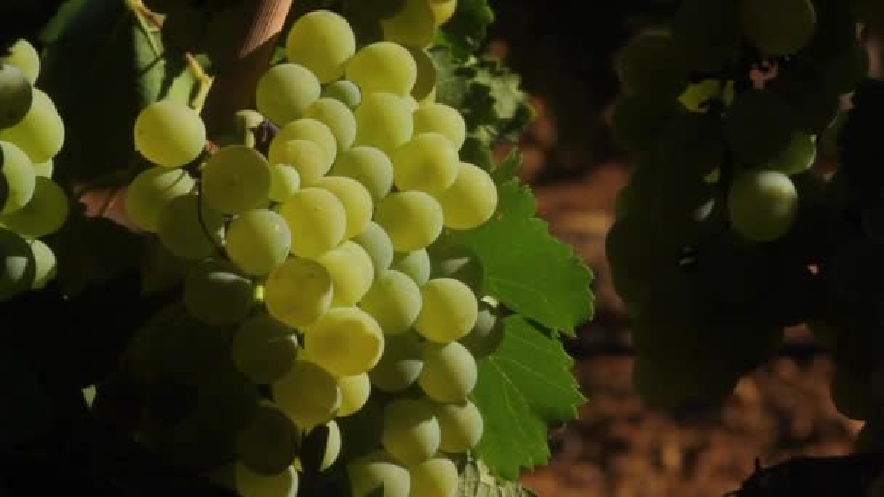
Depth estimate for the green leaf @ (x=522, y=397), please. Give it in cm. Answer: Approximately 51.9 cm.
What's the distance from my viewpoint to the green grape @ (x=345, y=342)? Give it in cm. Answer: Approximately 44.4 cm.
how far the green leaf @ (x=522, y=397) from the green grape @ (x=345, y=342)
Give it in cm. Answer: Approximately 8.5 cm.
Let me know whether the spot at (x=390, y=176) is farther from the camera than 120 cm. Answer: Nope.
